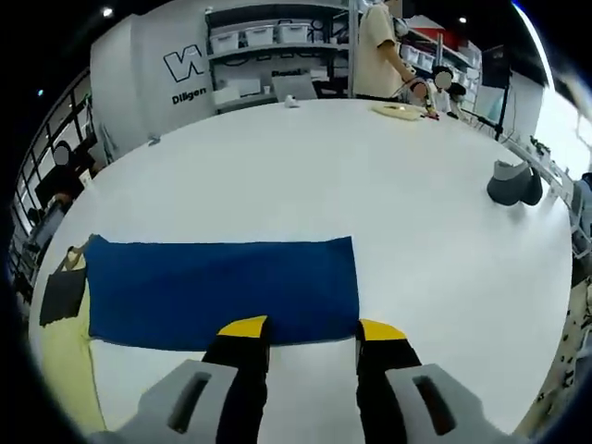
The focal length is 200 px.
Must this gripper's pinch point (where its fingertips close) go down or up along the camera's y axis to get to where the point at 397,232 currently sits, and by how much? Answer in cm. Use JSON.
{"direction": "up", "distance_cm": 5.5}

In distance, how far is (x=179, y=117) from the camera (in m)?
1.775

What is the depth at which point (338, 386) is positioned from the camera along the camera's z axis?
99 mm

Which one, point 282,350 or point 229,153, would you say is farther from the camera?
point 229,153

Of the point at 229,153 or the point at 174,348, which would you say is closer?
the point at 174,348

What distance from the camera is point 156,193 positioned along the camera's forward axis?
0.278 metres

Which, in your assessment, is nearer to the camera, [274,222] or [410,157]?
[274,222]

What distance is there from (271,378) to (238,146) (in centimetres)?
42.0

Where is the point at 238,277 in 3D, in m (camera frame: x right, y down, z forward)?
(-0.060, 0.040, 0.162)

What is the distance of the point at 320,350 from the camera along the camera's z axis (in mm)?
119

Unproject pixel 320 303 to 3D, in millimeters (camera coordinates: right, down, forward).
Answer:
(11, 55, 143)

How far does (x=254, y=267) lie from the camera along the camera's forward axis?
0.555ft

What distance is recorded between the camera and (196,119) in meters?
1.901

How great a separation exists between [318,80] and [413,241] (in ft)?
7.620

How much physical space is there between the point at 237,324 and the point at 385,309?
4.28 inches

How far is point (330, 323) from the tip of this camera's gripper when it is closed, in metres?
0.014

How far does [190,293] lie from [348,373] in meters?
0.147

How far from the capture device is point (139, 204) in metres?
0.261

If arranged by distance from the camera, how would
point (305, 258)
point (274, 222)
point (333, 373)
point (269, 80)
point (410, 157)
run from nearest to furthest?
point (333, 373), point (305, 258), point (274, 222), point (410, 157), point (269, 80)

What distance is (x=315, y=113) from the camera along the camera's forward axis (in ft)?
1.898

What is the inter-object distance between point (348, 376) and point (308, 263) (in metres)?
0.100

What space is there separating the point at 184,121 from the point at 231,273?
105.20 inches

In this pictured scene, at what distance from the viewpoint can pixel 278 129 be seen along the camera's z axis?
0.446 meters

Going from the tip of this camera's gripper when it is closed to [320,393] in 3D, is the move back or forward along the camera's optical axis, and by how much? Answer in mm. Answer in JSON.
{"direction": "back", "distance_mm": 31}

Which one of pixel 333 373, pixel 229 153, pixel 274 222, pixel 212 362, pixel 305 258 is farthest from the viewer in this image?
pixel 229 153

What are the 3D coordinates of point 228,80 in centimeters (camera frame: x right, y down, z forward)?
(-84.0, -164.5, 151.6)

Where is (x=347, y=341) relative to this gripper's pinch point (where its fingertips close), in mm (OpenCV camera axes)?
(18, 23, -6)
